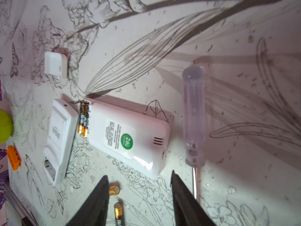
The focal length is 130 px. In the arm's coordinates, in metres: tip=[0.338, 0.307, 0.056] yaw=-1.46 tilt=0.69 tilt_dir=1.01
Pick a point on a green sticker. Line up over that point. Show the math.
Green sticker: pixel (126, 136)
Going straight down, the gripper lands at: (154, 166)
Offset right in the image ≈ -0.030 m
Offset up in the image ≈ 0.023 m
Image right, in the arm's axes = (cos(yaw), sin(yaw)) = (cos(-1.46), sin(-1.46)) = (0.111, -0.994)
Image up, in the arm's axes = (-sin(yaw), cos(yaw)) = (0.994, 0.111)
Move = offset right * image right + offset up * image up = -0.030 * (0.111, -0.994) + 0.023 * (0.994, 0.111) = (0.020, 0.032) m
Goal = tip + move = (0.338, 0.307) + (0.020, 0.032) = (0.358, 0.339) m
Distance to move = sqrt(0.020^2 + 0.032^2) = 0.038 m
Lined up already (within 0.02 m)? 0.038 >= 0.02, so no
